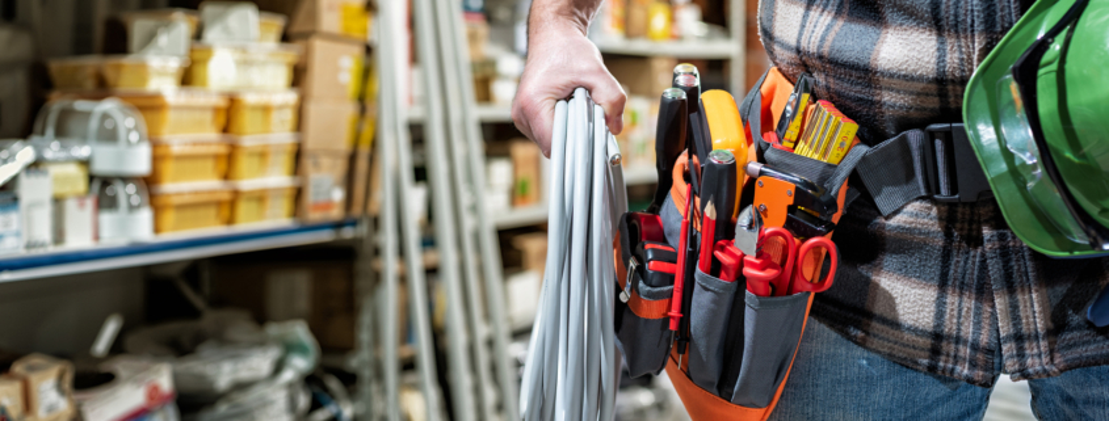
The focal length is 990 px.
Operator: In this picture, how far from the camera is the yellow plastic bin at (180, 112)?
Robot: It's roughly 80.5 inches from the lens.
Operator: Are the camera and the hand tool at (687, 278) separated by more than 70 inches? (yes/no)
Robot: no
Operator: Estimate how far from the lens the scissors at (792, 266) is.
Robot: Its depth is about 37.7 inches.
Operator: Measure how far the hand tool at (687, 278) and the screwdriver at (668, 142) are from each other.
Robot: Estimated: 5.8 inches.
